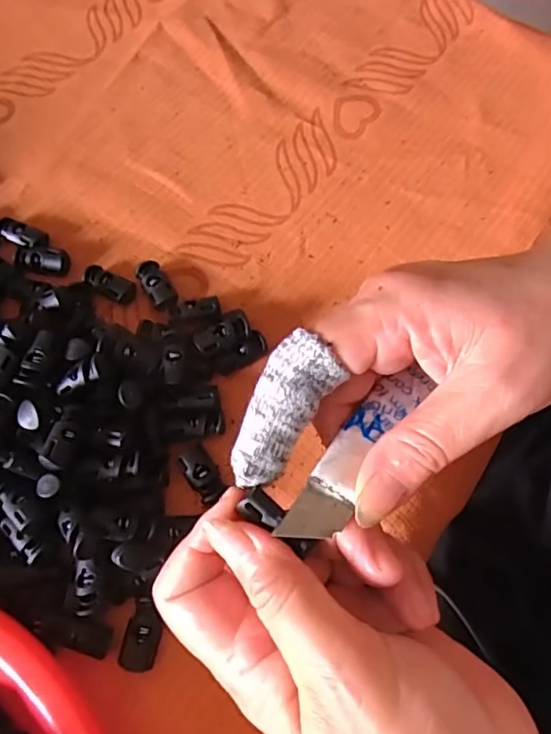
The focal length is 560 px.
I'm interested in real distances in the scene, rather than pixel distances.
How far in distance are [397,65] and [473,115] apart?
6.2 cm

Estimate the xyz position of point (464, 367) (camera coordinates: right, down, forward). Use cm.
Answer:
(5.9, 0.0, 17.5)

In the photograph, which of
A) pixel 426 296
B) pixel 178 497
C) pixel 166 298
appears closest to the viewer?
pixel 426 296

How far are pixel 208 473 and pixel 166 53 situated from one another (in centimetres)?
28.5

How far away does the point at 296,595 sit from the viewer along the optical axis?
16.1 cm

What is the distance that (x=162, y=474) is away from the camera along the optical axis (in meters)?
0.251

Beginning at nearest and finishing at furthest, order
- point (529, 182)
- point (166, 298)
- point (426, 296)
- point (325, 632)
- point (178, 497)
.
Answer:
point (325, 632) < point (426, 296) < point (178, 497) < point (166, 298) < point (529, 182)

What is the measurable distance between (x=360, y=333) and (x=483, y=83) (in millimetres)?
272

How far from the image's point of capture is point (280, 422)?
17.8 centimetres

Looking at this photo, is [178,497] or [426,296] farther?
[178,497]

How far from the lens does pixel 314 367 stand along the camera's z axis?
176 millimetres

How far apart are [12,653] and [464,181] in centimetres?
31.9

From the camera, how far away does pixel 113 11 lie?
388 millimetres

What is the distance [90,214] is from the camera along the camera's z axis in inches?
12.60

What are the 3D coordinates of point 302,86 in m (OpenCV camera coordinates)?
(0.017, -0.178, 0.356)

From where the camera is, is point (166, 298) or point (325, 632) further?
point (166, 298)

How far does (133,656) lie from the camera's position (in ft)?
0.726

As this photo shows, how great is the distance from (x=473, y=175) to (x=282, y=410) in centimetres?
22.6

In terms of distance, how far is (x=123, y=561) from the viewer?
0.720 ft

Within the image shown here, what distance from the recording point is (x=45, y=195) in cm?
32.7

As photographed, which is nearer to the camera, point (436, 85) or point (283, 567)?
point (283, 567)

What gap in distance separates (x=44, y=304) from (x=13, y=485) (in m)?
0.090

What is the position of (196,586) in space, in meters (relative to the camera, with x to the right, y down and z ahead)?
(-0.025, 0.070, 0.178)
